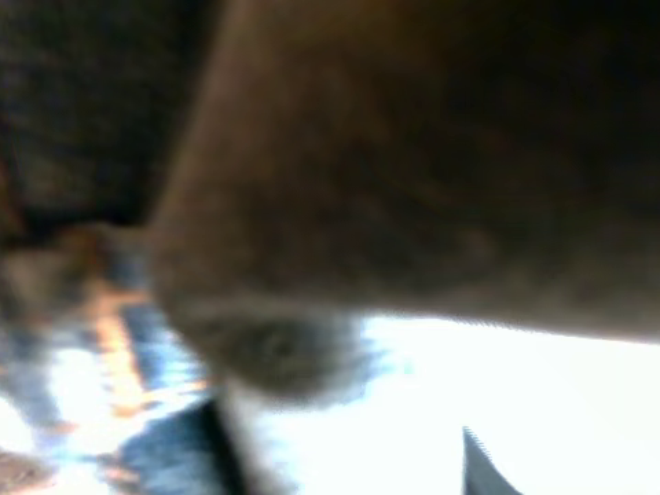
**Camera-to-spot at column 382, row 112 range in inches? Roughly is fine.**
approx. 2 inches

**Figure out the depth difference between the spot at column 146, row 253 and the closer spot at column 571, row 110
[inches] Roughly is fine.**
approx. 1 inch

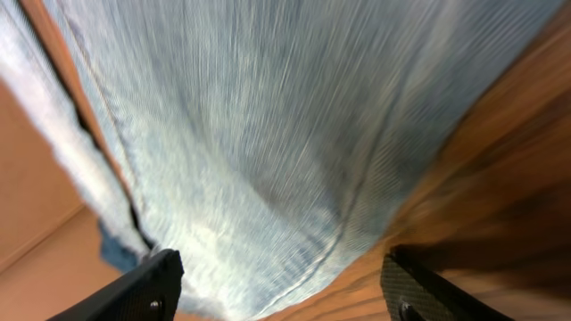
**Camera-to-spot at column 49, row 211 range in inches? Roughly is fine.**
approx. 35 inches

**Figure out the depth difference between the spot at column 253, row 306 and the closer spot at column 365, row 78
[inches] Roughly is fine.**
approx. 8 inches

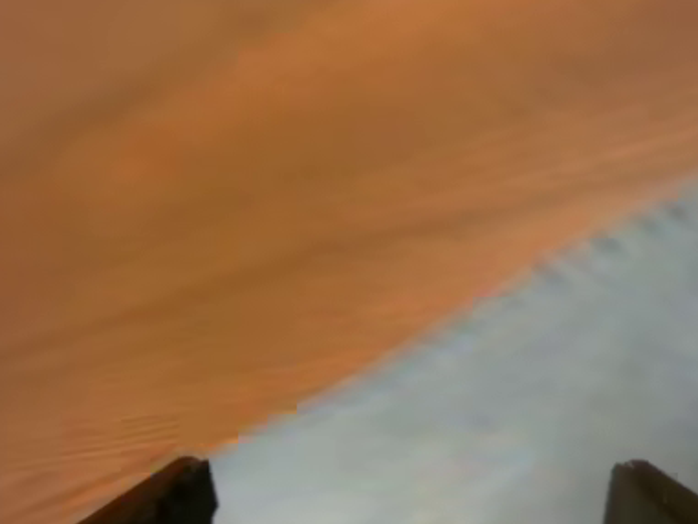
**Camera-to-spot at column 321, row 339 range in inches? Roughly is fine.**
approx. 12 inches

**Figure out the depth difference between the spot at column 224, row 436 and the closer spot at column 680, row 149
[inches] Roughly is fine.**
approx. 4 inches

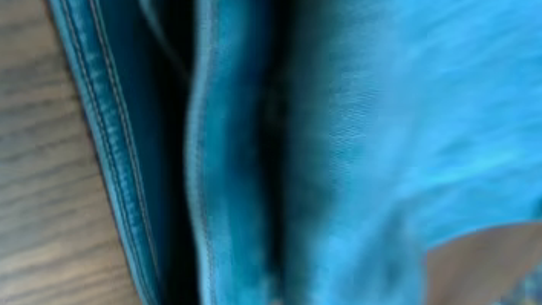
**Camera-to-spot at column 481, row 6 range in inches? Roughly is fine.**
approx. 6 inches

